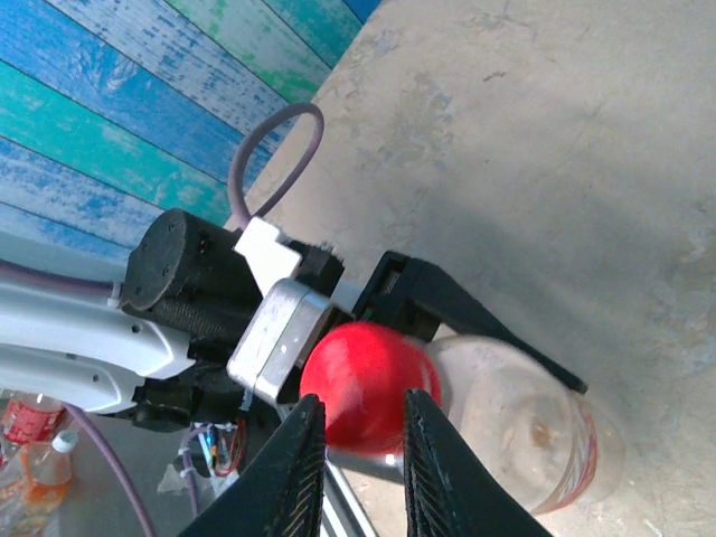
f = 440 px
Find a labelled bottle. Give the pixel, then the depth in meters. (526, 431), 0.16 m
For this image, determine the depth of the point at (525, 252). Maybe 0.35 m.
